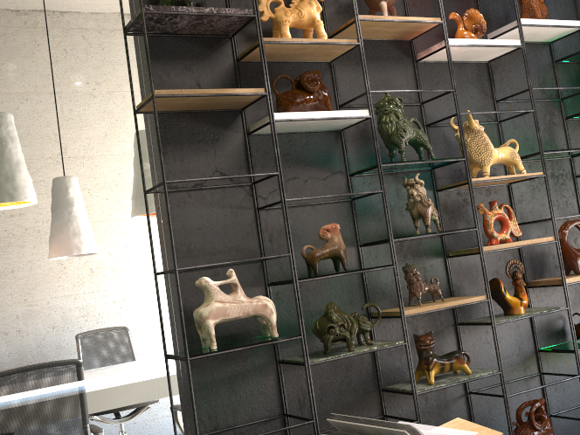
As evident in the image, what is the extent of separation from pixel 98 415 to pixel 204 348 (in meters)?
0.48

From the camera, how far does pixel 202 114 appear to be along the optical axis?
11.0 ft

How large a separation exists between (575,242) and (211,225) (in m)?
2.15

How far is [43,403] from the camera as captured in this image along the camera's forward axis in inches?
118

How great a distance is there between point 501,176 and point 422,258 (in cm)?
56

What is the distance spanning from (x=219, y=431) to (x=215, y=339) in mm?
434

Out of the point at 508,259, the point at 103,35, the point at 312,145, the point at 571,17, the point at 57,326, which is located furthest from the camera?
the point at 571,17

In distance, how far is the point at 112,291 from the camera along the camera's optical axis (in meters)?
3.15

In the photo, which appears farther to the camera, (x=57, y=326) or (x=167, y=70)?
(x=167, y=70)

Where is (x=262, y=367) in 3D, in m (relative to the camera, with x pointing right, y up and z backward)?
(-0.12, -0.64, -3.33)

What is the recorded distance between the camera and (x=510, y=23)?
4259mm

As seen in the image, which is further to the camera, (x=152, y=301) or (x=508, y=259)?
(x=508, y=259)

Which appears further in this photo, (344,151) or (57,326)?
(344,151)

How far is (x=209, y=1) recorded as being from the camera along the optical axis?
135 inches

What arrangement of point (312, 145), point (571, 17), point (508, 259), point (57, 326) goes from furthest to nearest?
point (571, 17)
point (508, 259)
point (312, 145)
point (57, 326)

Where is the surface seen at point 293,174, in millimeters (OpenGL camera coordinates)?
(19, 198, -3519)

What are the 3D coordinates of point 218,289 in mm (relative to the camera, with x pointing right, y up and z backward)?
(-283, -287, -3105)

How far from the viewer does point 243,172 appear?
341cm

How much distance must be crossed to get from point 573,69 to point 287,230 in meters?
2.29

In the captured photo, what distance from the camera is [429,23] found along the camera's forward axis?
3.65 meters

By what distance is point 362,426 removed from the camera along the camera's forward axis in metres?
2.76

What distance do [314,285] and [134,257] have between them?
0.82 meters

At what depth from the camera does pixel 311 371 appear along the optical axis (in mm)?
3436
